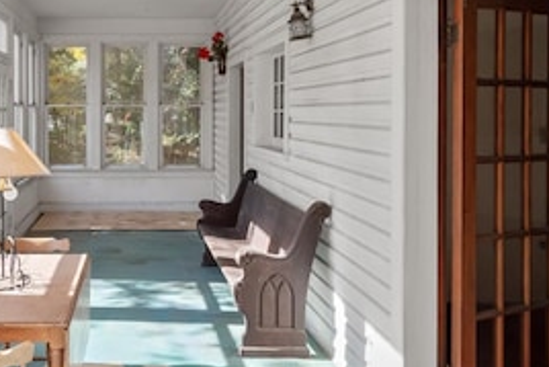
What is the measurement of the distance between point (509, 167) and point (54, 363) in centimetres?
213

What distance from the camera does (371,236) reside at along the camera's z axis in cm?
348

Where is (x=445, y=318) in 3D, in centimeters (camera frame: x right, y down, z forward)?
(71, 57, 315)

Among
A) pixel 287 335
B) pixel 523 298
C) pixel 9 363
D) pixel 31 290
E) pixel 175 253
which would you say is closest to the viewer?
pixel 9 363

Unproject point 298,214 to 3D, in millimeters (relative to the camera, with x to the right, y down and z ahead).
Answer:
(130, 196, 4603)

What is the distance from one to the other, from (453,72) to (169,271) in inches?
150

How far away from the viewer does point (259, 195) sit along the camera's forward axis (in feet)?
19.4

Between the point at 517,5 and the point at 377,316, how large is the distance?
62.3 inches

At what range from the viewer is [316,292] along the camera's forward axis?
15.0ft

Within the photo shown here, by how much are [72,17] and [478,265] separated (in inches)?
297

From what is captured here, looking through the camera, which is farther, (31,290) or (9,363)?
(31,290)

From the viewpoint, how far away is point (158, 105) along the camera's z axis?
962 cm

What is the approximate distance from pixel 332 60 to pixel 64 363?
2419 millimetres

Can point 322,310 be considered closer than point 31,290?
No

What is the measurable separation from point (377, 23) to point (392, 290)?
1266 millimetres

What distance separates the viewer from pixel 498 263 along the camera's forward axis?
3191 millimetres

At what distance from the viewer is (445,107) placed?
3.06 meters

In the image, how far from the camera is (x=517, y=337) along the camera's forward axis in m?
3.34

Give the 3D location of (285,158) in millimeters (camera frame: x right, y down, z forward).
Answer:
(62, -207, 5335)

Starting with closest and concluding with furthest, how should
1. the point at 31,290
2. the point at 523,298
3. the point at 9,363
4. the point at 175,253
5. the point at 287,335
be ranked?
the point at 9,363, the point at 31,290, the point at 523,298, the point at 287,335, the point at 175,253

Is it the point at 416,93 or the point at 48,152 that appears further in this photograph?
the point at 48,152

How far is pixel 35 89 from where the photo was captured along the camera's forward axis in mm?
8790

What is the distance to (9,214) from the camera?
706 cm
